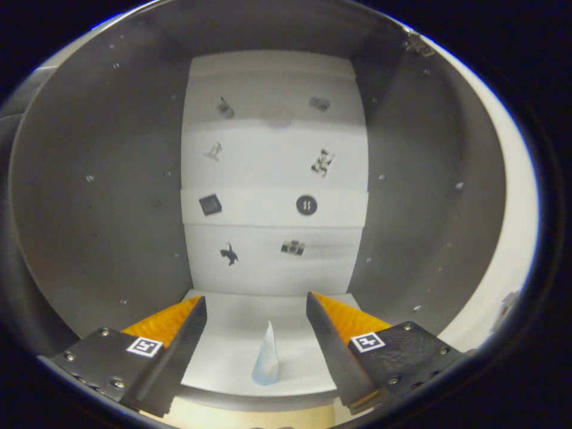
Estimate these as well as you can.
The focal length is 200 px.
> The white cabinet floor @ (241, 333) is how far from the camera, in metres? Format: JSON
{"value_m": 0.234}
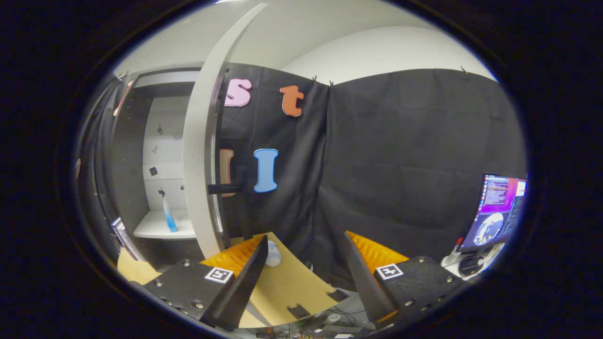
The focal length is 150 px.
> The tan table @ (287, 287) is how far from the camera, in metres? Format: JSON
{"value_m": 0.554}
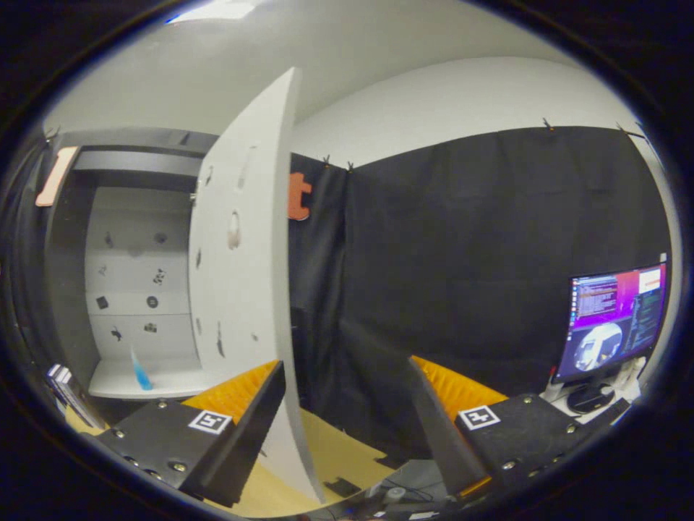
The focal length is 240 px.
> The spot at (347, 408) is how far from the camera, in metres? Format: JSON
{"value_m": 1.249}
